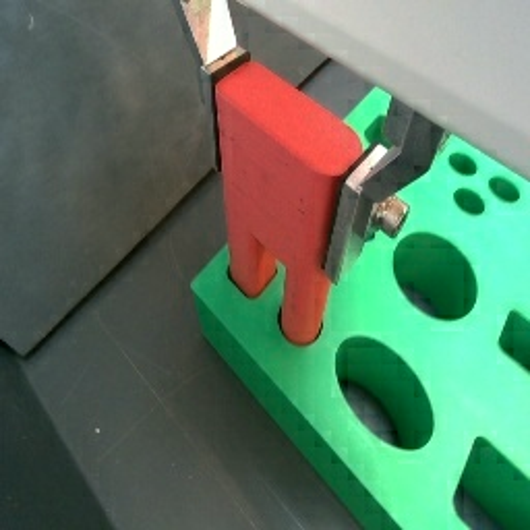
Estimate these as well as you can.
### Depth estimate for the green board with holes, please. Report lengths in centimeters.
18.5

